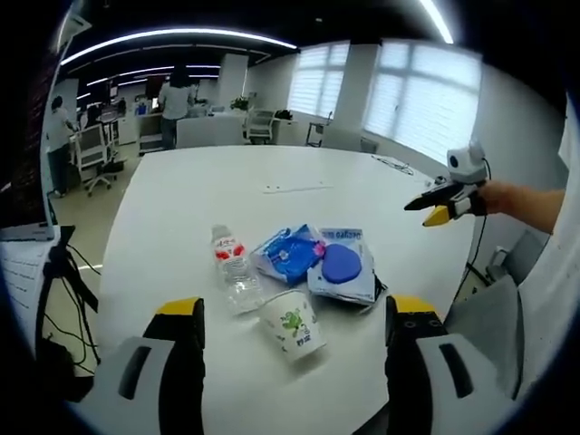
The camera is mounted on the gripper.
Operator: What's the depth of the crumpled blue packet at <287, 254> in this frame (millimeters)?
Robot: ~341 mm.
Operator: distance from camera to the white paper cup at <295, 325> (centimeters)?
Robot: ~19.1 cm.
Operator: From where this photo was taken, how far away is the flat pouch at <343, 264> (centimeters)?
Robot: ~33.8 cm.
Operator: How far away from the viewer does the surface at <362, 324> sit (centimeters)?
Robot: ~25.7 cm.
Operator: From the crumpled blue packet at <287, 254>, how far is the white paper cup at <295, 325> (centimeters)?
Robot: ~16.0 cm.
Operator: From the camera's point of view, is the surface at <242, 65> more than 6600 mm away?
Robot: Nope.
